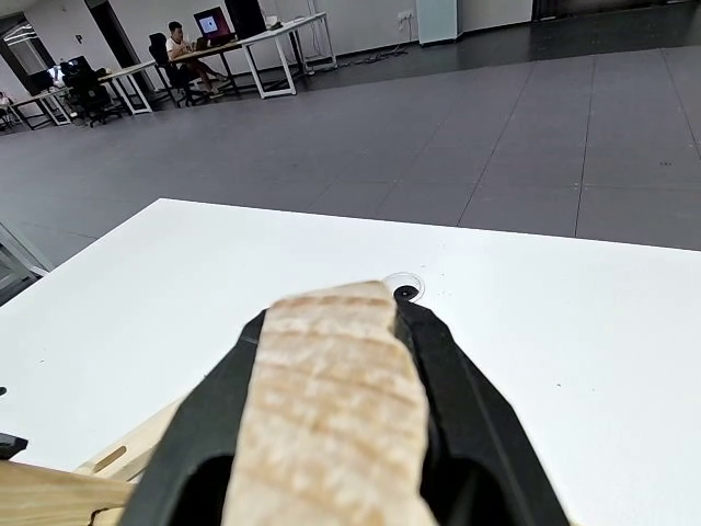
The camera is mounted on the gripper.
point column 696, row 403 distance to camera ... 230 mm.
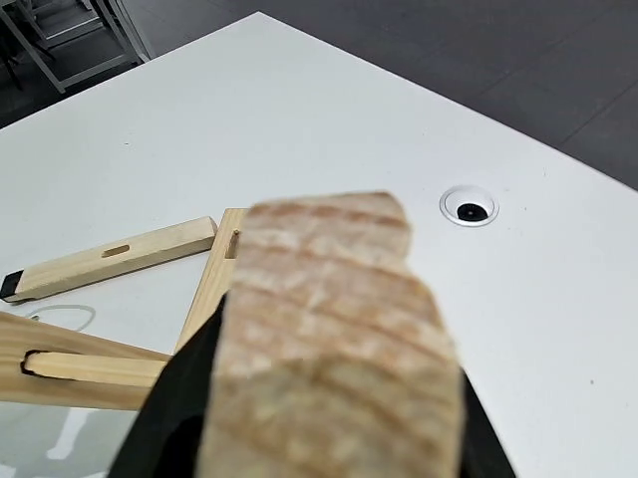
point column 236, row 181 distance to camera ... 351 mm.
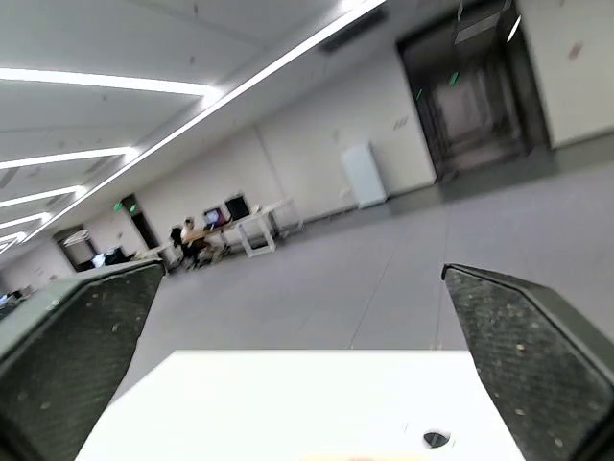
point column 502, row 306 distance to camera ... 69 mm.
